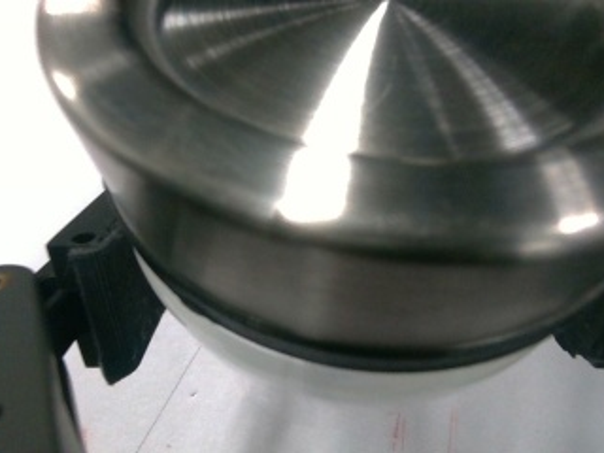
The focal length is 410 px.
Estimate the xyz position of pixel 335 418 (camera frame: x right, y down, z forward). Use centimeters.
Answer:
(1.4, 8.1, 17.3)

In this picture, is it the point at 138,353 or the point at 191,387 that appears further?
the point at 191,387

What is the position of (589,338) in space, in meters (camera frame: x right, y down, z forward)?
(0.055, 0.021, 0.076)

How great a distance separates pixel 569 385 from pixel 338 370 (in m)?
0.168

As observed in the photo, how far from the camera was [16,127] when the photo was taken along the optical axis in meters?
0.250

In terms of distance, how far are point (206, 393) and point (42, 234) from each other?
0.121 m

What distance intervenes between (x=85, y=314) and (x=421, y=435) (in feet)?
0.486

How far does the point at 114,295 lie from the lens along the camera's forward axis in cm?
7.9

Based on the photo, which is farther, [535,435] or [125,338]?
[535,435]

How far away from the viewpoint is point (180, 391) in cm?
17.7

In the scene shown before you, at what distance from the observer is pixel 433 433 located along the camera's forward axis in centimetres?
17.1

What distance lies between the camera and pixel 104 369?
8.2 cm

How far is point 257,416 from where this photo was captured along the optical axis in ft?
0.567

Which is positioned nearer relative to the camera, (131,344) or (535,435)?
(131,344)

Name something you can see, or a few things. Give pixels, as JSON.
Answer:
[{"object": "lid", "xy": [387, 104]}]

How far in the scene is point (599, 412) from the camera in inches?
6.94

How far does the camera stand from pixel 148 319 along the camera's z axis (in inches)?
3.51

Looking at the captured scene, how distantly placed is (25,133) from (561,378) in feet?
1.043
